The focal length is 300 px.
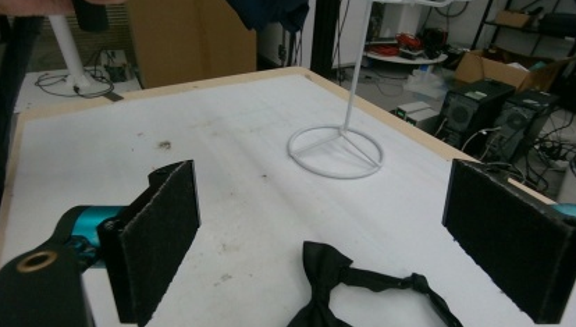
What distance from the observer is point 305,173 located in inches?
15.29

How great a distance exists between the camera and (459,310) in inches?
9.65

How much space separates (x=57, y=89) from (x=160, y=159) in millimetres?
2276

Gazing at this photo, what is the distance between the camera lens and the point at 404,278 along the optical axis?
0.252m

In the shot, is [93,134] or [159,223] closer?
[159,223]

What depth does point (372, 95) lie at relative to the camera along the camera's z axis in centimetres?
232.6

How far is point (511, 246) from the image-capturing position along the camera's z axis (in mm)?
70

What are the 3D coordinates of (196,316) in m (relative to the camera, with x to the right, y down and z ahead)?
(-0.070, 0.118, 0.233)

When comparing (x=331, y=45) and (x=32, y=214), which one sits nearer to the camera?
(x=32, y=214)

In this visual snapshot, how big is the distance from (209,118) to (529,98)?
5.526ft

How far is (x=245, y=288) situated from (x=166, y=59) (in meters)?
1.941

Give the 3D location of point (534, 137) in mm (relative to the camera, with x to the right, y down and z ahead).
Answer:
(1280, -137, 1547)

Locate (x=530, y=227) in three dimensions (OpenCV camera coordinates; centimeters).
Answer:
(5.3, 1.4, 6.5)

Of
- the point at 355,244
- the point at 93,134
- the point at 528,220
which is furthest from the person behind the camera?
the point at 93,134

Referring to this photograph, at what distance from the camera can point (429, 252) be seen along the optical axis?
293 mm

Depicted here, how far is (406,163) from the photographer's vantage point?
1.364 feet

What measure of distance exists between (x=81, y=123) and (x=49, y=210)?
0.205 metres

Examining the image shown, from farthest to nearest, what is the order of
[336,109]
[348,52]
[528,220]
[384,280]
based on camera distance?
[348,52]
[336,109]
[384,280]
[528,220]

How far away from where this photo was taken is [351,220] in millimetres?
324

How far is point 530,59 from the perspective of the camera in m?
2.209

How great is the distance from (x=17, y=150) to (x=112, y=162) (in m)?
0.136

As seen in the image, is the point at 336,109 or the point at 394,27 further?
the point at 394,27

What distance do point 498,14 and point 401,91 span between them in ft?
3.482
